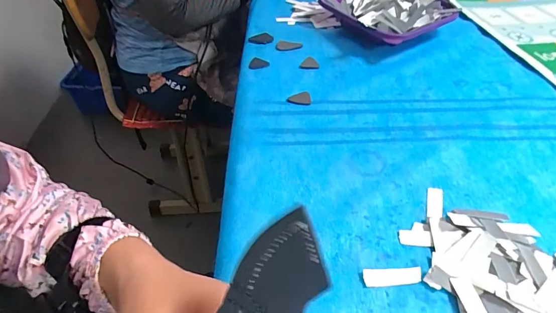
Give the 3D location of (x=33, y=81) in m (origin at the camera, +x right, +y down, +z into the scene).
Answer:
(-0.792, -0.243, 1.151)

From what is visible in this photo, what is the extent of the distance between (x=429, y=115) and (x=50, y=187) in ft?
1.268

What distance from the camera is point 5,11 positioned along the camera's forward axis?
42.34 inches

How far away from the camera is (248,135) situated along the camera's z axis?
389 millimetres

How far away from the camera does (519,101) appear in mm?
415

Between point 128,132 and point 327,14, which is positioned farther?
point 128,132

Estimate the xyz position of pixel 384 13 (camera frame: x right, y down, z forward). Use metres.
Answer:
(0.136, -0.181, 0.451)

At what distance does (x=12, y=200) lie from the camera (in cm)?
26.0

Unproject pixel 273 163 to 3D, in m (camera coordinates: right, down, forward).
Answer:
(-0.005, 0.007, 0.363)

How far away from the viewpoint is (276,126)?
400 millimetres

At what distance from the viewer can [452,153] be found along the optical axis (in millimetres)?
370

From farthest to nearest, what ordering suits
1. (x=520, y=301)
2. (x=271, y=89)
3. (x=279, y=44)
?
(x=279, y=44) → (x=271, y=89) → (x=520, y=301)

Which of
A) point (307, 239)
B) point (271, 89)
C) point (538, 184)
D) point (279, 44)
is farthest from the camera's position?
point (279, 44)

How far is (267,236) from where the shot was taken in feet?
0.510

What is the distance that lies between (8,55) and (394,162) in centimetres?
128.0

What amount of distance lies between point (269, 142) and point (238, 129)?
3.9cm

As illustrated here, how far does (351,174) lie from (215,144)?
3.151 ft

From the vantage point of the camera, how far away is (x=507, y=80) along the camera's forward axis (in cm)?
44.0

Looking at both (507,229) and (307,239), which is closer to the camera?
(307,239)

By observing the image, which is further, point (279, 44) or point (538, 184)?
point (279, 44)

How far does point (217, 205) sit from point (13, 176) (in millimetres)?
802

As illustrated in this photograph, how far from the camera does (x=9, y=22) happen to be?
1.085 meters

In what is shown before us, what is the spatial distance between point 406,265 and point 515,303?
7.6 cm
